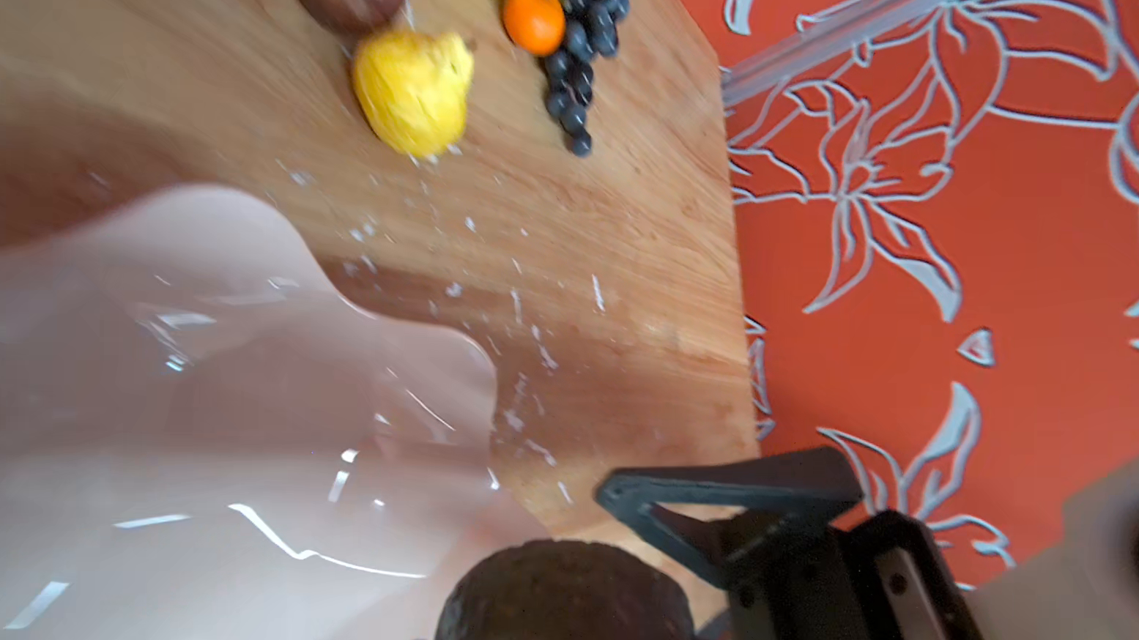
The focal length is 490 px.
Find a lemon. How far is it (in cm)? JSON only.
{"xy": [410, 69], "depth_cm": 22.9}
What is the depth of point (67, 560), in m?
0.152
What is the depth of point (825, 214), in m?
0.721
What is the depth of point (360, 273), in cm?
24.6
